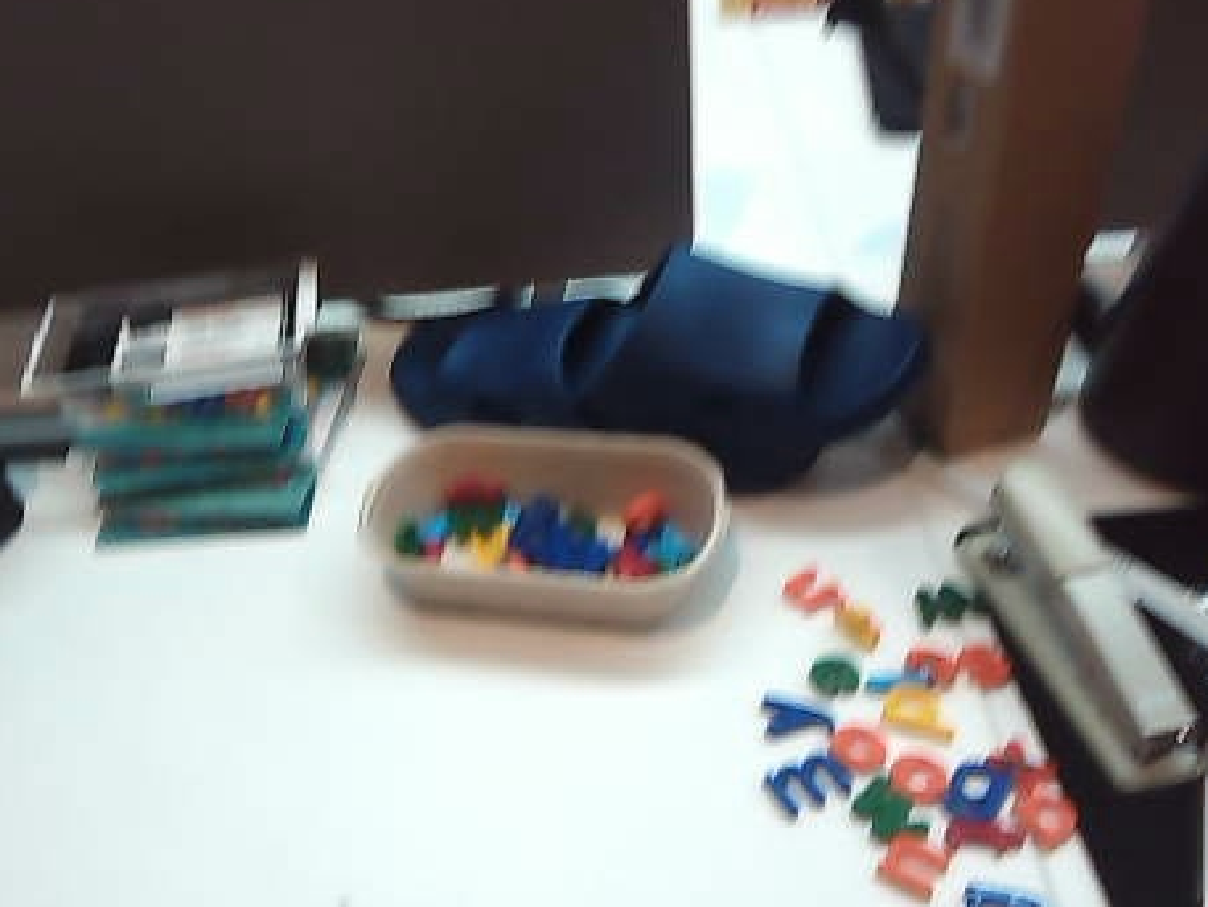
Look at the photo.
**Question:** In this image, is the stapler narrower than 4 cm? (Y/N)
**Answer:** N

**Question:** How much does the stapler measure along its longest side?
**Answer:** 15.0 cm

**Question:** Range to the stapler?
**Answer:** 55.4 cm

